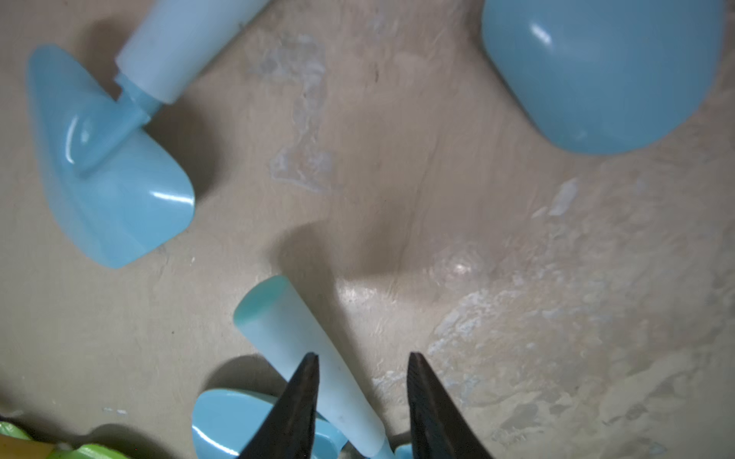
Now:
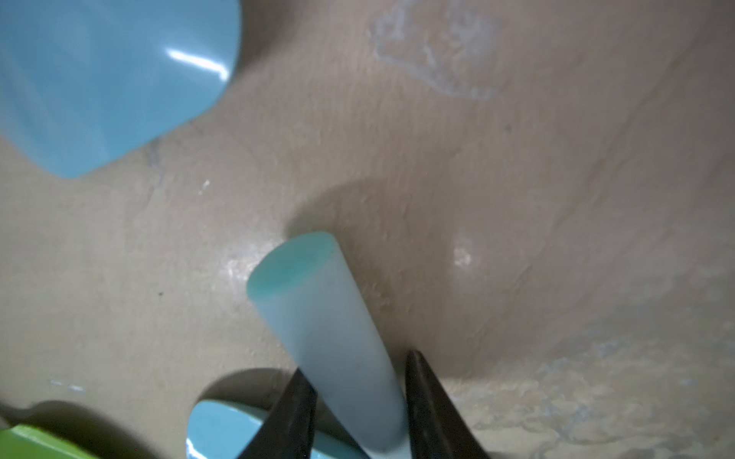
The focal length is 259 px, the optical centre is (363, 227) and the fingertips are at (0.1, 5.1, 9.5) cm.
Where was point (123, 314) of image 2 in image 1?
[150, 350]
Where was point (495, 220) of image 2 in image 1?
[364, 255]
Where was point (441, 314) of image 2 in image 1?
[350, 320]
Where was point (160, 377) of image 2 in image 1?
[177, 394]
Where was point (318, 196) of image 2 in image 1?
[258, 256]
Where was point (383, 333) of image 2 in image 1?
[328, 335]
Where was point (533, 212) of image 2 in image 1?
[385, 247]
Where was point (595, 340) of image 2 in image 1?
[456, 323]
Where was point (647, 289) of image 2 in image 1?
[474, 283]
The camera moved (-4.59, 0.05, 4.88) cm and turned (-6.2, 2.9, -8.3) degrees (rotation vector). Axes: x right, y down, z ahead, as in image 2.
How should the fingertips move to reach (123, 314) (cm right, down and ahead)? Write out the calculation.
Same point in image 1: (150, 350)
Lens distortion: small, but non-square pixels can throw off triangulation
Depth ~ 9.8 cm
Right of the camera ~ -9.1 cm
Down from the camera ~ 3.1 cm
Offset = (right, down, depth) - fingertips = (-9.1, 3.1, 9.8) - (0.1, 5.1, 9.5) = (-9.2, -2.0, 0.3) cm
Would closing now pinch that exact spot? no
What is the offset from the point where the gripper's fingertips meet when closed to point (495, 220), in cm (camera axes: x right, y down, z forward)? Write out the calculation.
Same point in image 1: (364, 255)
Lens distortion: small
Corrected for the turn = (364, 255) rotated by (6.2, -2.9, 8.3) degrees = (349, 226)
Shift in x = 349 - 495 = -146 px
Pixels from centre = 349 - 363 = -14 px
Depth = (focal length * move right - pixels from centre * move ahead) / shift = (259 * (-4.59) - (-14) * 4.88) / (-146) = (-1188.81 - (-68.32)) / (-146) = -1120.49 / (-146) = 7.7 cm
Right of the camera = (x - centre x) * depth / focal length = (495 - 363) * 7.7 / 259 = 3.9 cm
Down from the camera = (y - centre y) * depth / focal length = (220 - 227) * 7.7 / 259 = -0.2 cm
Offset = (right, down, depth) - fingertips = (3.9, -0.2, 7.7) - (0.1, 5.1, 9.5) = (3.8, -5.3, -1.8) cm
Would closing now pinch that exact spot? no
